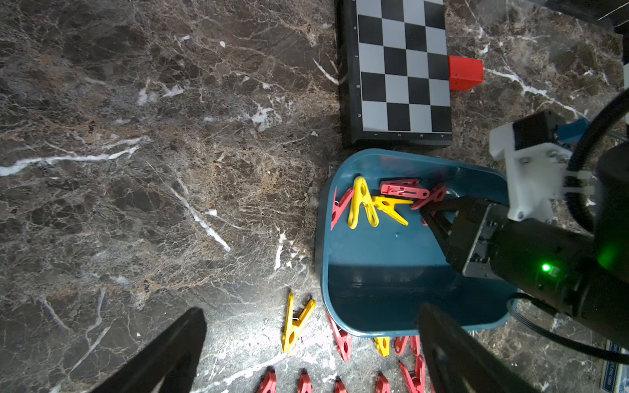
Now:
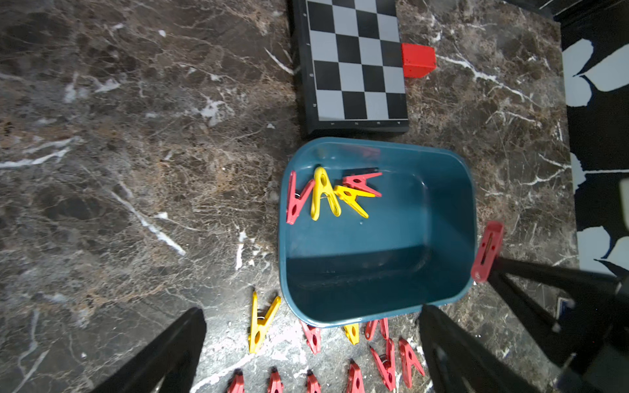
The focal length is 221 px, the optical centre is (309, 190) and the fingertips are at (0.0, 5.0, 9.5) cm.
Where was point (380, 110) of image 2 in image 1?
[424, 123]
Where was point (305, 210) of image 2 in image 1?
[343, 218]
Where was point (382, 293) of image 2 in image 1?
[415, 310]
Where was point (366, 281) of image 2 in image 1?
[399, 296]
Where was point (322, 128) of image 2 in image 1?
[366, 139]
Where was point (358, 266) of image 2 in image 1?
[392, 278]
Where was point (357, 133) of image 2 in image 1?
[399, 145]
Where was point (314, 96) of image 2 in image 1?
[360, 107]
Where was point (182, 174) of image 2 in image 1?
[232, 175]
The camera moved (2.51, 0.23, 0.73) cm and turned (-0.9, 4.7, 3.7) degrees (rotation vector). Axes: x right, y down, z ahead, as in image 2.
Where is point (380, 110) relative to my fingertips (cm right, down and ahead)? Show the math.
Same point in image 1: (424, 123)
Lens distortion: small
Corrected for the turn = (424, 123) rotated by (0.9, -4.7, -3.7) degrees = (398, 115)
Shift in x = 398 - 380 = 18 px
Pixels from centre = 398 - 309 = 89 px
Depth = (focal length * move right - pixels from centre * move ahead) / shift = (221 * 2.51 - 89 * 0.73) / 18 = (554.71 - 64.97) / 18 = 489.74 / 18 = 27.2 cm
Right of the camera: about 8.8 cm
Down from the camera: about -9.3 cm
Offset = (right, down, depth) - fingertips = (8.8, -9.3, 27.2) - (0.0, 5.0, 9.5) = (8.8, -14.3, 17.7) cm
Is that point where the fingertips would close? no
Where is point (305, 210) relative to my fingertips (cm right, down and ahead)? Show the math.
Same point in image 1: (343, 218)
Lens distortion: small
Corrected for the turn = (343, 218) rotated by (0.9, -4.7, -3.7) degrees = (326, 213)
Shift in x = 326 - 305 = 21 px
Pixels from centre = 326 - 309 = 17 px
Depth = (focal length * move right - pixels from centre * move ahead) / shift = (221 * 2.51 - 17 * 0.73) / 21 = (554.71 - 12.41) / 21 = 542.3 / 21 = 25.8 cm
Right of the camera: about -0.4 cm
Down from the camera: about 2.1 cm
Offset = (right, down, depth) - fingertips = (-0.4, 2.1, 25.8) - (0.0, 5.0, 9.5) = (-0.4, -2.9, 16.3) cm
Is that point where the fingertips would close? no
